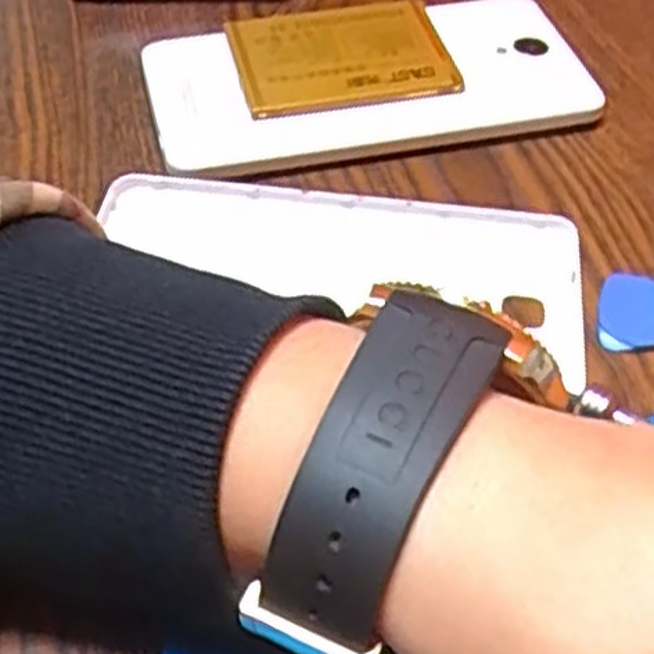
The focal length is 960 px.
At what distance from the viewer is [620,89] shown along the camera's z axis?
0.35 metres

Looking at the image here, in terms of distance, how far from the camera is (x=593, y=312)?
0.27 metres

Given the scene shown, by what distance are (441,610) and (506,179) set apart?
0.19 m

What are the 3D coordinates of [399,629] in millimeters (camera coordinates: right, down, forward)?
(12, 49, 152)

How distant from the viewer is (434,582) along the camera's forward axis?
146 mm

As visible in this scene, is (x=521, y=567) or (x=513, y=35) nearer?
(x=521, y=567)

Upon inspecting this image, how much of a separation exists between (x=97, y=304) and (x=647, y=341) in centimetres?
15.6

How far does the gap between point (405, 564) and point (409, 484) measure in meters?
0.01

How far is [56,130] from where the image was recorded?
1.074 feet

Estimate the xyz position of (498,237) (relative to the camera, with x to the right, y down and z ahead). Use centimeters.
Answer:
(5.3, -2.7, 29.7)

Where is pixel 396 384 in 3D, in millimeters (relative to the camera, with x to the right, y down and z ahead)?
(12, 10, 159)

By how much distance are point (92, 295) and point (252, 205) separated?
11.6 centimetres

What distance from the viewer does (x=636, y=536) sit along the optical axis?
5.44 inches

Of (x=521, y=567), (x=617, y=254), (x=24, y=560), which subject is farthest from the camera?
(x=617, y=254)

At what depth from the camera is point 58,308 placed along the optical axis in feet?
0.62

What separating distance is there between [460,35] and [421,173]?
6.2 cm

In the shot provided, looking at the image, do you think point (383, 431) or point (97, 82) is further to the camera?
point (97, 82)

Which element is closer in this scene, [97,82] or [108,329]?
[108,329]

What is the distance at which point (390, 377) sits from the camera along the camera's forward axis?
0.16 metres

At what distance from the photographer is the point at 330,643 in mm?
157

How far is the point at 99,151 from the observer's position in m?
0.32

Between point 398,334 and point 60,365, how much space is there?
0.224ft

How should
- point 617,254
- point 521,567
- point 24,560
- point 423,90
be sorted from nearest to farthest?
point 521,567
point 24,560
point 617,254
point 423,90
